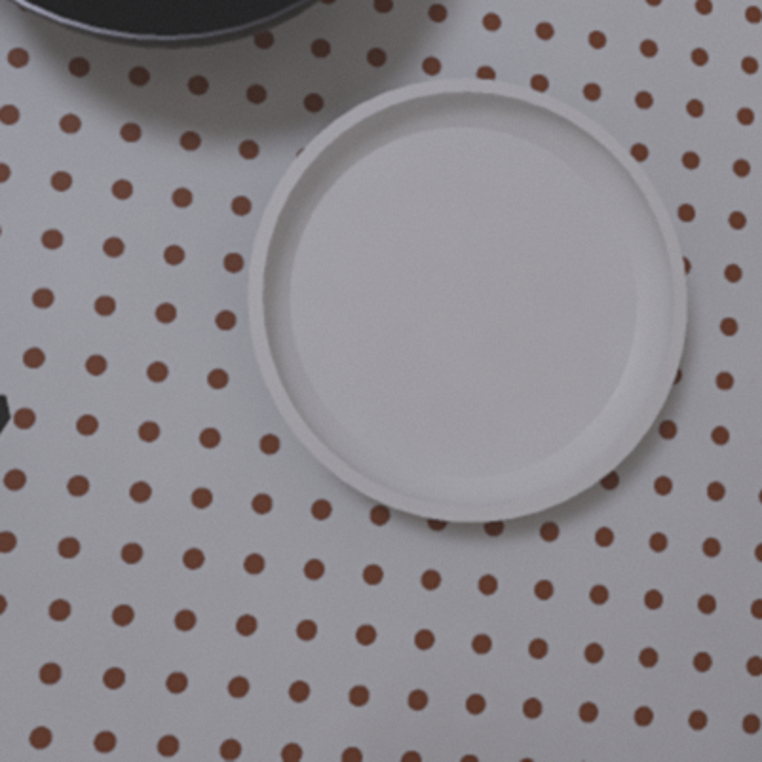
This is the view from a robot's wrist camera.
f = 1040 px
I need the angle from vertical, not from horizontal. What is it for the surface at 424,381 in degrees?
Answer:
90
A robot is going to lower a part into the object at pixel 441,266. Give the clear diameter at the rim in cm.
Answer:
14
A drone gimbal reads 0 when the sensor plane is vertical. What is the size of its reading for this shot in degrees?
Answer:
85
